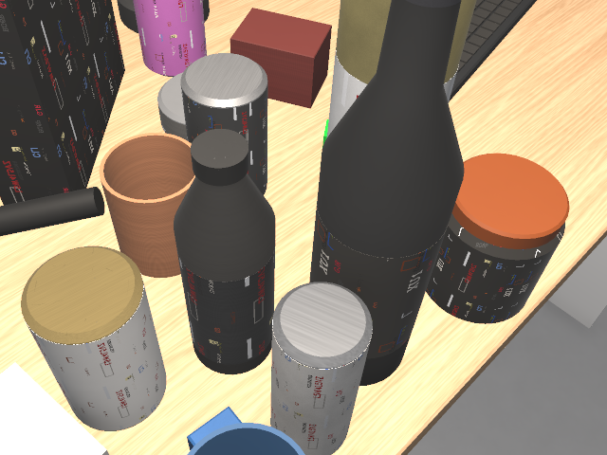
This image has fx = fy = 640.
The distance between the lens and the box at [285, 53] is 613 mm.
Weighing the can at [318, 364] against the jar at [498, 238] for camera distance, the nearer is the can.
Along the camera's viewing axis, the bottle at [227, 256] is 354 mm out.
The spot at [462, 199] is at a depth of 433 mm.
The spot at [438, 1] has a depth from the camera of 253 mm.
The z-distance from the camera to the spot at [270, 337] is 457 mm.
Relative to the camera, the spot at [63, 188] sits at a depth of 523 mm.
